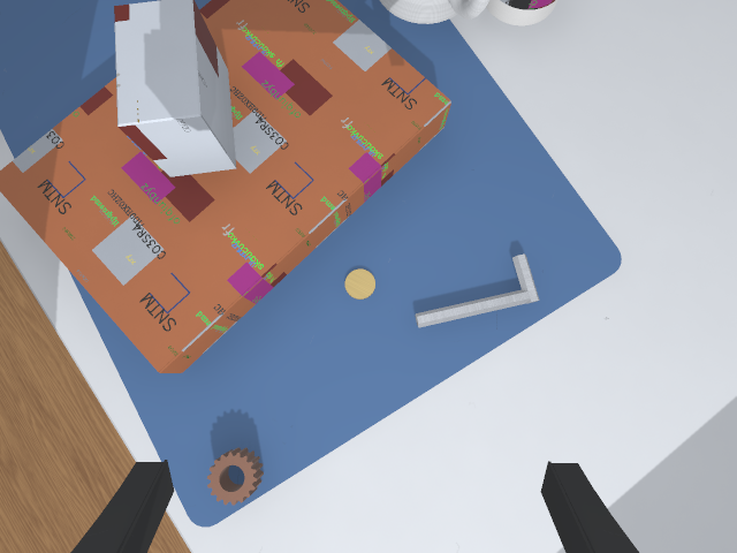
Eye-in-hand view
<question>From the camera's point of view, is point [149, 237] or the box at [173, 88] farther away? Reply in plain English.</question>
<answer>Point [149, 237] lies farther out.</answer>
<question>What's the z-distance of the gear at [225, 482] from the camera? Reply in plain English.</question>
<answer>The camera is 26.3 cm from the gear at [225, 482].</answer>
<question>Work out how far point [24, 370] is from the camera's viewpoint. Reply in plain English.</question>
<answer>Depth: 104.2 cm.</answer>
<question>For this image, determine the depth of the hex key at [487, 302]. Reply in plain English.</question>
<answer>28.3 cm or so.</answer>
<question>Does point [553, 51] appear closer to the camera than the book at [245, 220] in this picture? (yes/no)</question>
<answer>No</answer>
